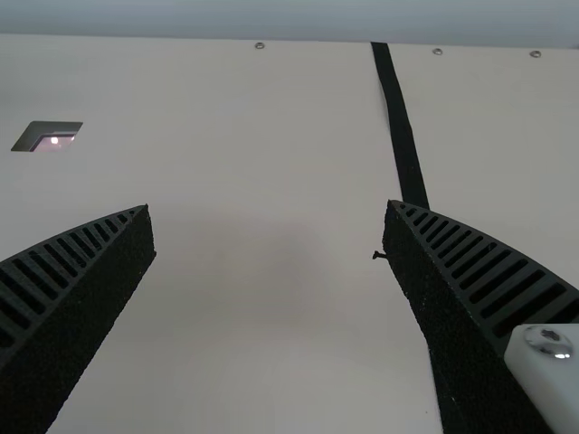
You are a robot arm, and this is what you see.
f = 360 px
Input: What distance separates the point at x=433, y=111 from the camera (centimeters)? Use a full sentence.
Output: Along the camera's viewing axis, the point at x=433, y=111 is 42.9 cm out.
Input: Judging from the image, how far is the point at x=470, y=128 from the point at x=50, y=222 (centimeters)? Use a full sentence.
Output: The vector from the point at x=470, y=128 to the point at x=50, y=222 has a length of 45.5 cm.
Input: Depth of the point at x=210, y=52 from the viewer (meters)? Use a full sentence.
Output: From the lens, the point at x=210, y=52 is about 0.508 m away.
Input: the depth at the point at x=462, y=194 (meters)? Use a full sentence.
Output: In camera coordinates, the point at x=462, y=194 has a depth of 0.350 m.
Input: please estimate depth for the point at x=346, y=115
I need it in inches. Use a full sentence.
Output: The camera sees the point at x=346, y=115 at a depth of 16.7 in.
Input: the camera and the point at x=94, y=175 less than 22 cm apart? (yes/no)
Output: No
